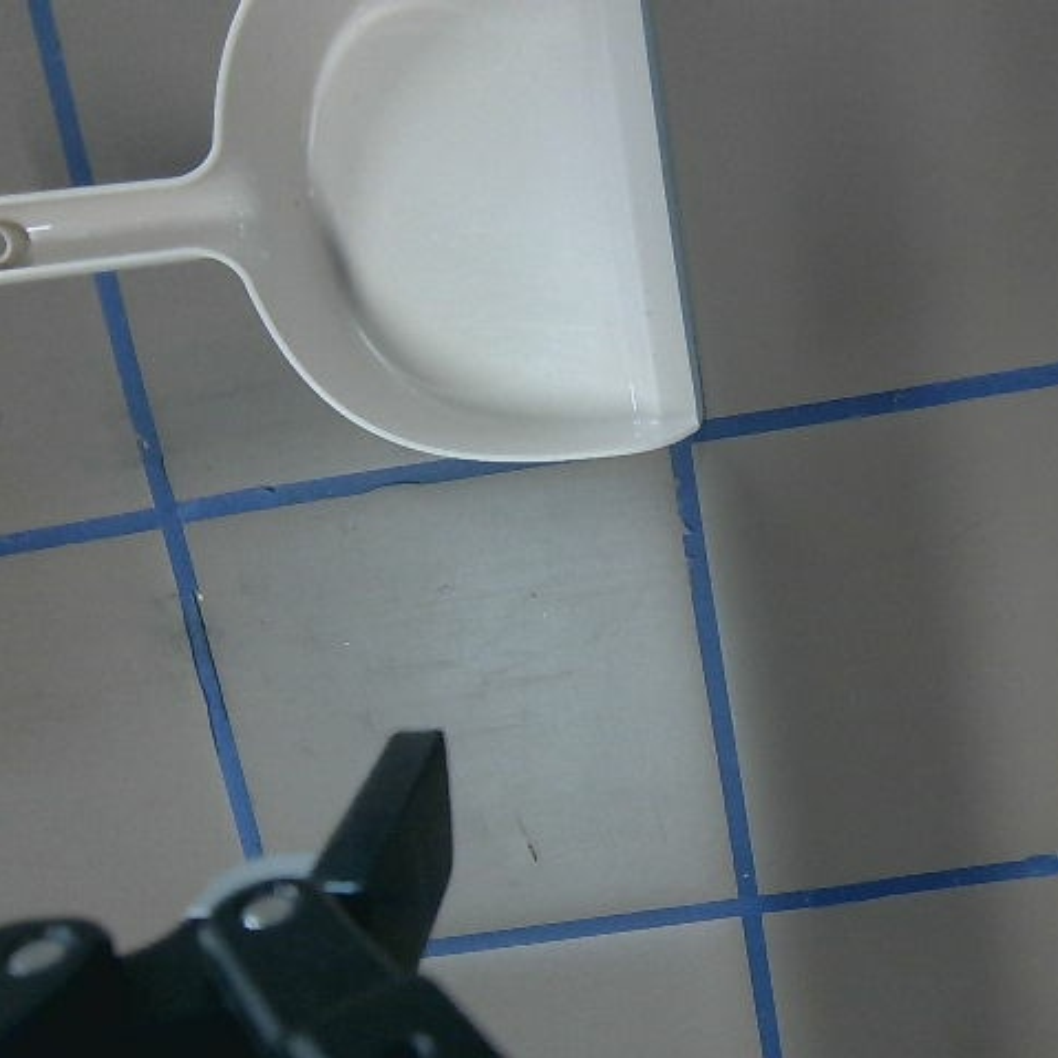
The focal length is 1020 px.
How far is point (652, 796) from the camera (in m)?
0.482
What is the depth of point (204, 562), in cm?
46.9
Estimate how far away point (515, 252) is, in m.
0.452
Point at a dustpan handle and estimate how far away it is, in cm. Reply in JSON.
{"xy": [149, 221], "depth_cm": 38.5}
